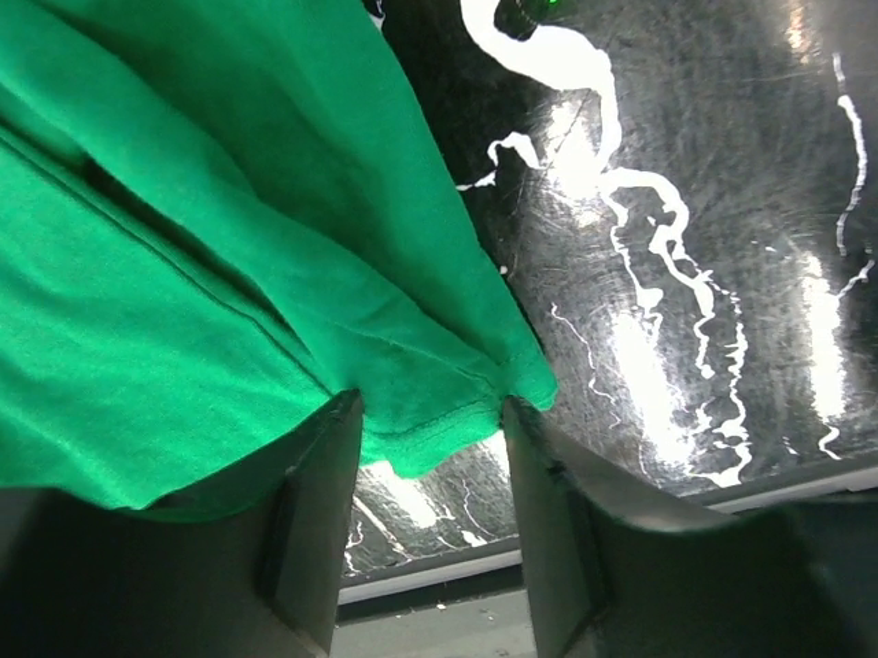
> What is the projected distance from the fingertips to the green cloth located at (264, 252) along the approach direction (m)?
0.008 meters
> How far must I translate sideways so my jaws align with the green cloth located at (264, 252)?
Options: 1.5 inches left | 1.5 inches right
1.5 inches left
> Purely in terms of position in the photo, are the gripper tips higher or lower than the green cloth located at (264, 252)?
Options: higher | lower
lower
